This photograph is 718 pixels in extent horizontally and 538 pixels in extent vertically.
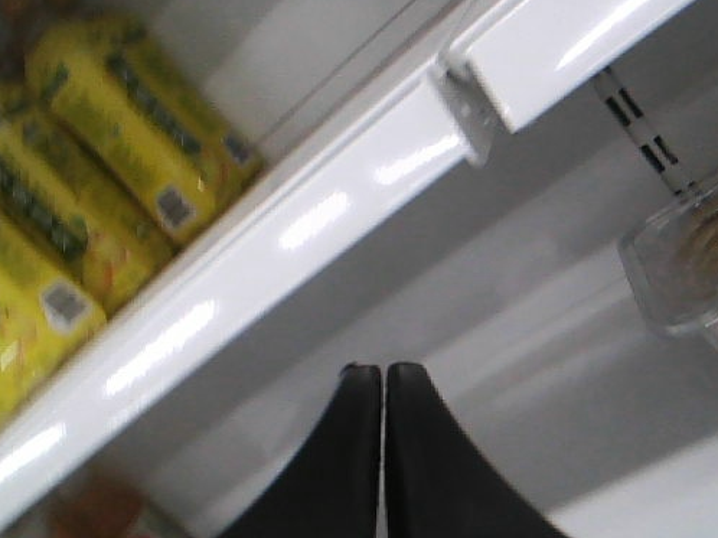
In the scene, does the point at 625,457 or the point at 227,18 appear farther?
the point at 227,18

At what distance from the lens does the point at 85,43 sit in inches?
20.99

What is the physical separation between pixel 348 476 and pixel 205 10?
592 millimetres

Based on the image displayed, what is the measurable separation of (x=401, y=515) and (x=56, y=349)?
0.432 metres

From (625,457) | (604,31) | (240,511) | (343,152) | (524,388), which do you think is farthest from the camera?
(240,511)

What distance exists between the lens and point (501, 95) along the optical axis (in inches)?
7.91

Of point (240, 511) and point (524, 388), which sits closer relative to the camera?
point (524, 388)

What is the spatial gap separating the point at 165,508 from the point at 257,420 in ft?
0.745

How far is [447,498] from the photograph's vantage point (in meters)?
0.077

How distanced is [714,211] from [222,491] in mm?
699

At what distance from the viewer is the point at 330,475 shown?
82 mm

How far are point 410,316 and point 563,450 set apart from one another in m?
0.214

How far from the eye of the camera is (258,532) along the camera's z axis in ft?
0.232

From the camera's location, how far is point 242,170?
2.002 feet

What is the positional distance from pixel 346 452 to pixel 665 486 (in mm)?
424

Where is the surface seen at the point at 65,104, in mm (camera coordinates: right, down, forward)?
(-217, -122, 533)

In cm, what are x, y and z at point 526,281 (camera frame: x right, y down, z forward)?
(15.7, 1.2, 65.8)

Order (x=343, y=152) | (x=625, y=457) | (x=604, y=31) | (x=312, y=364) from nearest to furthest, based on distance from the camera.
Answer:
(x=604, y=31), (x=343, y=152), (x=625, y=457), (x=312, y=364)

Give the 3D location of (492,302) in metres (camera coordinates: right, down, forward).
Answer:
(0.128, 0.032, 0.680)

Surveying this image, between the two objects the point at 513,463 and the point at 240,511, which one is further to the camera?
the point at 240,511

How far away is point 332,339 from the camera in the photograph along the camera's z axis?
75.9 centimetres

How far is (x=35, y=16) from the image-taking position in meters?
0.539

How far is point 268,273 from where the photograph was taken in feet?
0.926
